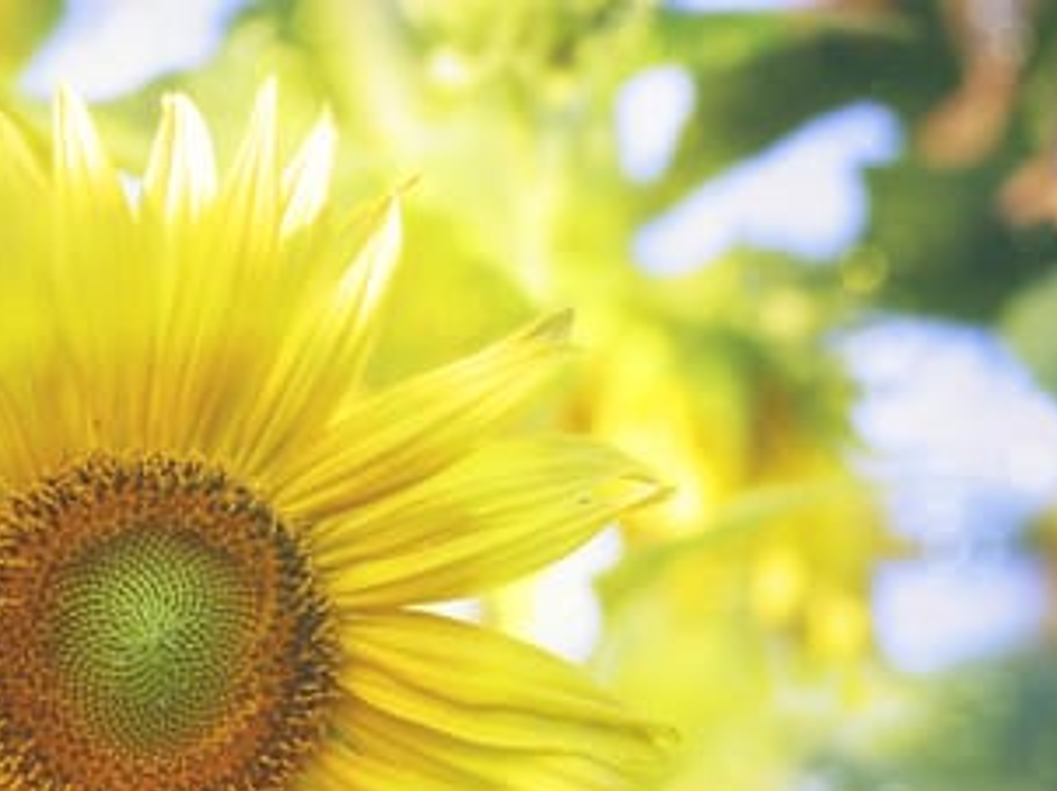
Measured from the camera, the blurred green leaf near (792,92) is 97cm away.
